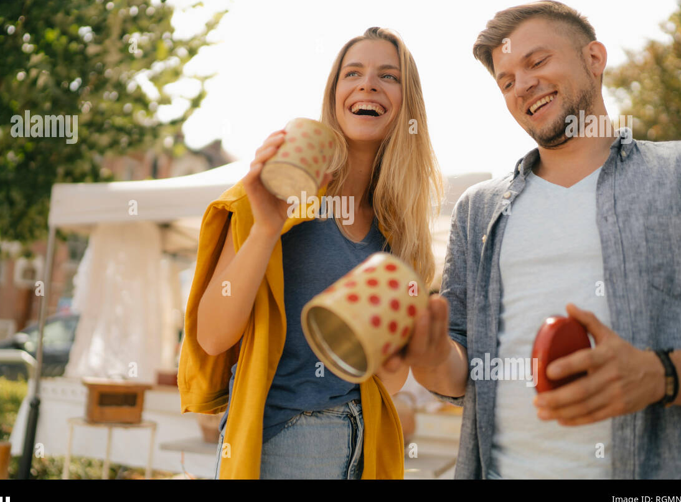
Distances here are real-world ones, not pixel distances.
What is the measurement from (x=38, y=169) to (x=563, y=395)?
736 centimetres

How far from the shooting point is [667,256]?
127 centimetres

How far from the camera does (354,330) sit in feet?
3.03

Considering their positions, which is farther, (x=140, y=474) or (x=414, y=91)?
(x=140, y=474)

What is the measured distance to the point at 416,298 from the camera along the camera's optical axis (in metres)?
0.99

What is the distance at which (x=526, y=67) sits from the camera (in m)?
1.50

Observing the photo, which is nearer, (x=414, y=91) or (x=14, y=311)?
(x=414, y=91)

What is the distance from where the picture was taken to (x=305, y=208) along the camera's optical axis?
4.96 ft

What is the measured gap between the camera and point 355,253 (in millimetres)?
1608

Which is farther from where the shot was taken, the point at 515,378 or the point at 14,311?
the point at 14,311

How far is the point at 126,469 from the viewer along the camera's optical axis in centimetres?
607

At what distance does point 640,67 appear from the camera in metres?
13.2

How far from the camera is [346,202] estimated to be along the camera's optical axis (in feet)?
5.74

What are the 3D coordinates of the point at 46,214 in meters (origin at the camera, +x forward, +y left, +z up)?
(7.82, 3.92, 0.49)

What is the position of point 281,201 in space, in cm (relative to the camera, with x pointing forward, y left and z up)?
(134, 13, 11)

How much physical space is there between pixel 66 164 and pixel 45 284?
2.54 m

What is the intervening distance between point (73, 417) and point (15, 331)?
19239mm

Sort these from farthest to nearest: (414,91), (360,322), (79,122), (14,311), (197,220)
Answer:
1. (14,311)
2. (79,122)
3. (197,220)
4. (414,91)
5. (360,322)

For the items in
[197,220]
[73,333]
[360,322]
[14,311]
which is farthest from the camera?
[14,311]

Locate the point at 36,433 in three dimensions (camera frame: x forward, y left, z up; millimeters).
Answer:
(5270, 2717, -1626)

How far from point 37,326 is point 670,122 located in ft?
51.2

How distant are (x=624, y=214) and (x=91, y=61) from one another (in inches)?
261

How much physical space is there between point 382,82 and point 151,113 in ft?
21.4
